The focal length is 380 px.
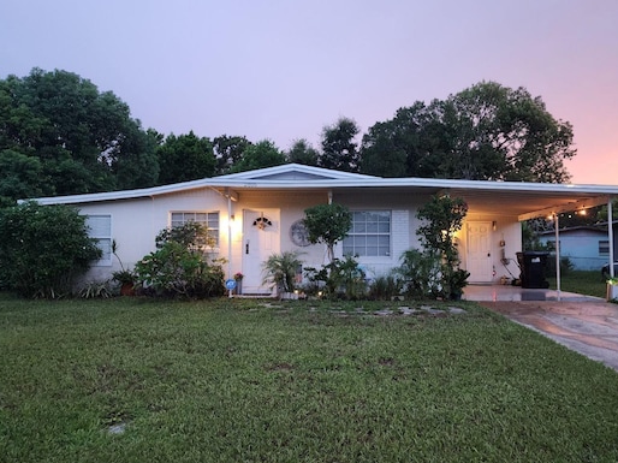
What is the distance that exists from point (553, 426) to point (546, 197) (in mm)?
8839

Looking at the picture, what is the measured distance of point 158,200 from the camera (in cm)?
1025

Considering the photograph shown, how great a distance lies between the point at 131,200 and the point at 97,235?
4.36 ft

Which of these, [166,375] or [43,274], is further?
[43,274]

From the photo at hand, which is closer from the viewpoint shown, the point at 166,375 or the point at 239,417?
the point at 239,417

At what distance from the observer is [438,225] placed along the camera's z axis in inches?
341

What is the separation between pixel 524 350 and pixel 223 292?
6955mm

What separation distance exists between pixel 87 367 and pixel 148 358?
1.92ft

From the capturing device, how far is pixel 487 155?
2264cm

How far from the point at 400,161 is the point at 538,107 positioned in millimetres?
8244

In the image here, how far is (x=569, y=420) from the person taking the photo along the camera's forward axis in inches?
107

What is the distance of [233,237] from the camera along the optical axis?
10.1 metres

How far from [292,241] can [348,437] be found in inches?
307

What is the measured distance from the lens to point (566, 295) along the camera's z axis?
10150mm

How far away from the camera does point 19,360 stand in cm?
411

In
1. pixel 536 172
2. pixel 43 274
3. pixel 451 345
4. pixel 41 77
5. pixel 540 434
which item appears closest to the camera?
pixel 540 434

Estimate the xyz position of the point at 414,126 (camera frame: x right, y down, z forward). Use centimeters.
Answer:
(683, -680, 2471)

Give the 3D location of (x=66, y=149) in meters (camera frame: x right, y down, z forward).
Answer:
(-10.45, -3.53, 16.37)

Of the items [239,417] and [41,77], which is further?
[41,77]

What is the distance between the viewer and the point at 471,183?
8.65 m

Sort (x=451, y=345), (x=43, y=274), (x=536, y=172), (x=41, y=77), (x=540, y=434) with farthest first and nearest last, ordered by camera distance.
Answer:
(x=536, y=172) → (x=41, y=77) → (x=43, y=274) → (x=451, y=345) → (x=540, y=434)

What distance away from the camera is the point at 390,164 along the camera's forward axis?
23.1 meters

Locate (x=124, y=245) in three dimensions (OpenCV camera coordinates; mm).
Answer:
(-4986, 388, 10259)
